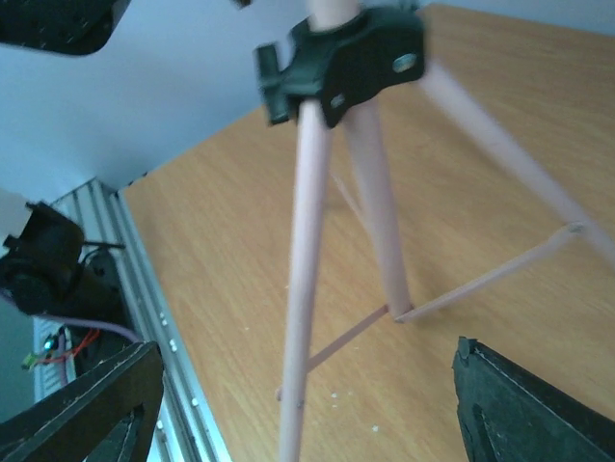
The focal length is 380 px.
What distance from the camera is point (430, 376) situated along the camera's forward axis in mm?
316

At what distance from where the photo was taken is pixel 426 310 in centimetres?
34.1

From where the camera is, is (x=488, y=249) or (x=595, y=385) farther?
(x=488, y=249)

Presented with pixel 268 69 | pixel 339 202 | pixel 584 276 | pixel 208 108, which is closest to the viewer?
pixel 268 69

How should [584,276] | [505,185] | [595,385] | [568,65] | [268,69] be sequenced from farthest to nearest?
[568,65] > [505,185] > [584,276] > [595,385] > [268,69]

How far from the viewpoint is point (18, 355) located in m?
0.461

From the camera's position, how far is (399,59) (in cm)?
14.4

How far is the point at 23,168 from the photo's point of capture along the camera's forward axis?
2.007 ft

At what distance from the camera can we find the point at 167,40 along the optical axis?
2.003 ft

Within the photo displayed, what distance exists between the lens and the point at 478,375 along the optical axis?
8.1 centimetres

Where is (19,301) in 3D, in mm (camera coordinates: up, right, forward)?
(-69, -284, 368)

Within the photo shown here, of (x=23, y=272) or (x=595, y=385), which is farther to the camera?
(x=23, y=272)

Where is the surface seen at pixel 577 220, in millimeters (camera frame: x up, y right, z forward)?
(6, 157, 218)

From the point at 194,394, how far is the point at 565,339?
33.2 cm

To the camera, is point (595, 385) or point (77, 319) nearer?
point (595, 385)

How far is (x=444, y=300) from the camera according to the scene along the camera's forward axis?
1.126 feet

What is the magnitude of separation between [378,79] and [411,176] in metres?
0.335

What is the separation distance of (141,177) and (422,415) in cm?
56.5

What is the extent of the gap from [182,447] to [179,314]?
5.55 inches

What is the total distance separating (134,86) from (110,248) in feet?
0.934

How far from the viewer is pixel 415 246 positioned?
0.401 m

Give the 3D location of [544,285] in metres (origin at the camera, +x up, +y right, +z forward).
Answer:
(-0.048, 0.211, 0.336)

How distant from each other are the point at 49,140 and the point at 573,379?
0.747 metres
